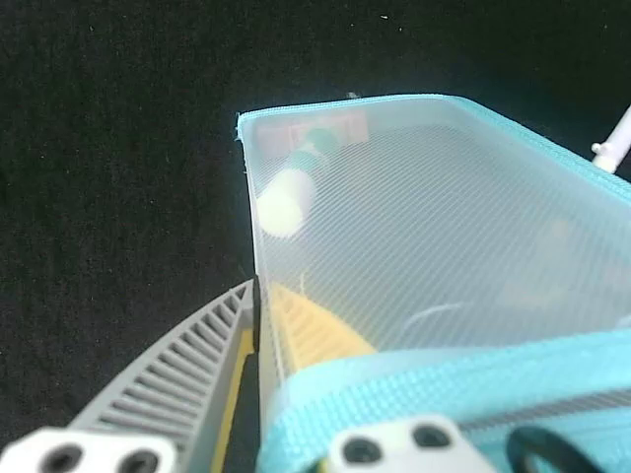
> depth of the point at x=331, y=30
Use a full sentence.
The z-distance from the camera to the point at x=331, y=30 is 23.9 cm.
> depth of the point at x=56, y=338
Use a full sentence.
The z-distance from the camera to the point at x=56, y=338 is 25.7 cm.
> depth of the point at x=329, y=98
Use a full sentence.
The z-distance from the camera to the point at x=329, y=98 is 24.4 cm.
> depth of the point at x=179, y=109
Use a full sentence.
The z-distance from the camera to the point at x=179, y=109 is 24.0 cm.
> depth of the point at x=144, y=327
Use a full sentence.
The z-distance from the camera to the point at x=144, y=327 is 25.8 cm.
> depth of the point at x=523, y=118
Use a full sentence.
The z-distance from the camera to the point at x=523, y=118 is 24.9 cm.
